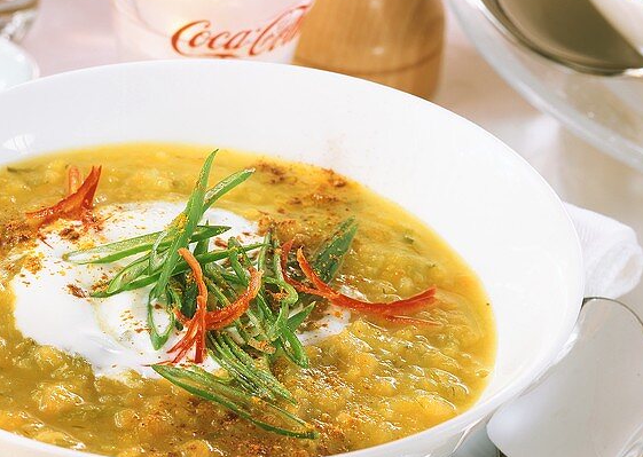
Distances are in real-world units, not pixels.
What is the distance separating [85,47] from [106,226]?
3.98ft

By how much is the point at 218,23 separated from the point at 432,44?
57 cm

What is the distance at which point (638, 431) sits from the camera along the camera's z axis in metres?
2.14

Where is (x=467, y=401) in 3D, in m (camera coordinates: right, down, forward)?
(0.19, 0.23, 1.94)

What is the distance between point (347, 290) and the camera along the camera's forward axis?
6.80ft

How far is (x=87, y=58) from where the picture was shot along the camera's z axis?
322 cm

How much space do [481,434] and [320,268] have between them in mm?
340

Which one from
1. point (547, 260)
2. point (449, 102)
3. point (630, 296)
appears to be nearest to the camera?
point (547, 260)

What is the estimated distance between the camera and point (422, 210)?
7.51 feet

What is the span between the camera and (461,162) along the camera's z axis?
2.26 metres

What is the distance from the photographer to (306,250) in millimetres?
2139

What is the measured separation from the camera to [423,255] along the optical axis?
2.21m

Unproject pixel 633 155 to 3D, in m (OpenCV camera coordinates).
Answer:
(0.58, -0.14, 2.72)

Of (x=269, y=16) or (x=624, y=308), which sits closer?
(x=624, y=308)

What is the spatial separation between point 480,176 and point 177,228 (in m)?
0.49

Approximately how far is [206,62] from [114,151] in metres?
0.21

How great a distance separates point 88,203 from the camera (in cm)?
218

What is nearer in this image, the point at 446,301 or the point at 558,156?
the point at 446,301

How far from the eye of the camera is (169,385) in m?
1.88

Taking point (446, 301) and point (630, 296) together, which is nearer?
point (446, 301)

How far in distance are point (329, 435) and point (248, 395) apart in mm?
115

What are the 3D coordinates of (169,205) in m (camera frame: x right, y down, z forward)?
(-0.23, -0.04, 2.21)

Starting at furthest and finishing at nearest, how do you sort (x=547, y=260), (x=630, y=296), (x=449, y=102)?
(x=449, y=102) > (x=630, y=296) > (x=547, y=260)
